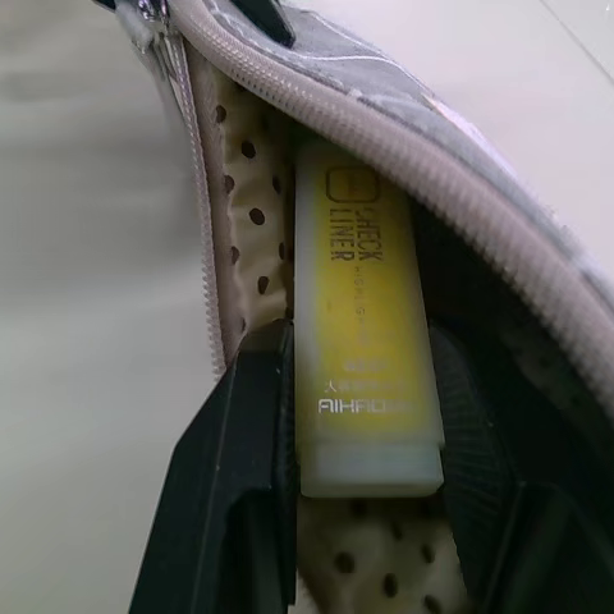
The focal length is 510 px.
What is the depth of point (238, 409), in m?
0.068
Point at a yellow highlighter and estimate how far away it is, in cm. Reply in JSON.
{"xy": [369, 416], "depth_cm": 7.8}
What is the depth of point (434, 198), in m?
0.066
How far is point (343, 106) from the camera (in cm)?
7.1
